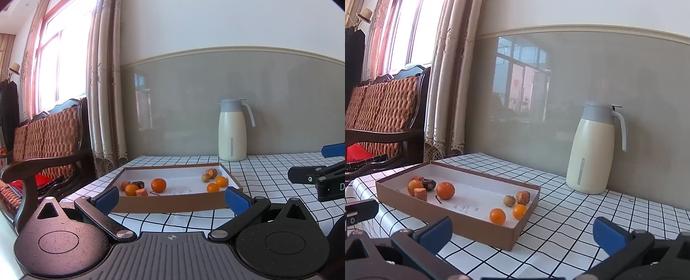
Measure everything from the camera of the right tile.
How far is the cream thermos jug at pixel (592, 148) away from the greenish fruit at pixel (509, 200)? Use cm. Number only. 28.3
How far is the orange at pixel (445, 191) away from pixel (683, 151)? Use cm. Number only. 69.3
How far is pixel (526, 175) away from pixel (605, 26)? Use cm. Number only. 60.3
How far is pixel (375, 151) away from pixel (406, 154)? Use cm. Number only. 37.3
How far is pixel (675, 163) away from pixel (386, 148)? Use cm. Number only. 130.9
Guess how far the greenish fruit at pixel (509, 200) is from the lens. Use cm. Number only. 47.2
